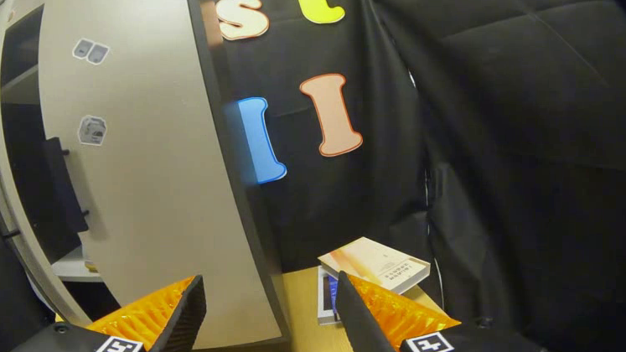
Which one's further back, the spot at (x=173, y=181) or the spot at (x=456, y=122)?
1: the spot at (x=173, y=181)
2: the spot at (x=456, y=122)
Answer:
2
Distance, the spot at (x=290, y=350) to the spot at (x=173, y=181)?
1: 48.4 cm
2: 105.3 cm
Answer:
1
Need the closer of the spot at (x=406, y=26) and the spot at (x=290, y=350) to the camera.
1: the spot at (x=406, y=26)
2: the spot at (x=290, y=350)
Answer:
2
